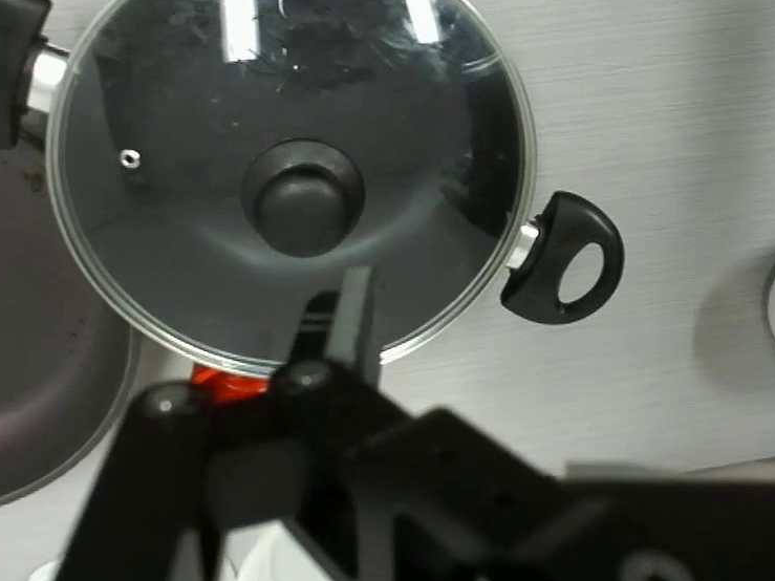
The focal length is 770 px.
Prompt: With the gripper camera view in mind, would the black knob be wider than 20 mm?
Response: yes

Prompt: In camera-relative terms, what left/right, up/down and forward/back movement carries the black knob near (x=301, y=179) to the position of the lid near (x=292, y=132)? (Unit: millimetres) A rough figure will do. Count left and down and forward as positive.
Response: [+8, -24, +20]

